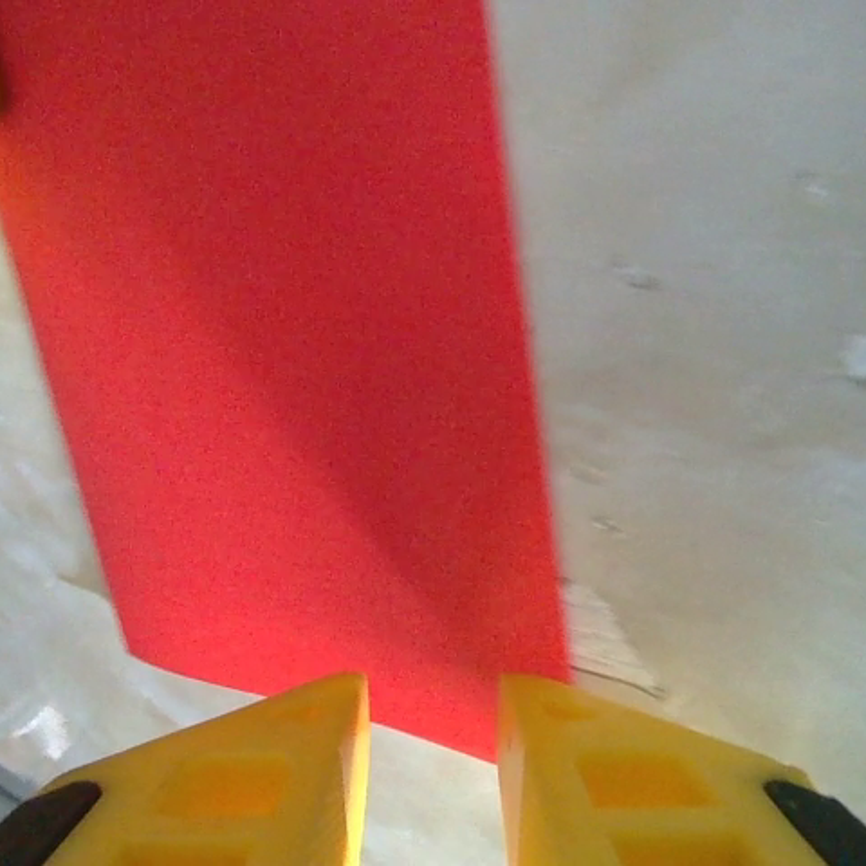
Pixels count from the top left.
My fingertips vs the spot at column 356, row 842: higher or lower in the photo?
In the photo, the fingertips appear higher than the spot at column 356, row 842.

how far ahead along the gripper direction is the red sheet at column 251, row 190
3.0 cm ahead.

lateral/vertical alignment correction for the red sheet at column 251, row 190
Jog 2.4 cm to the left and 6.2 cm up.

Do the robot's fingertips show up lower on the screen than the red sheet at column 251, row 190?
Yes.

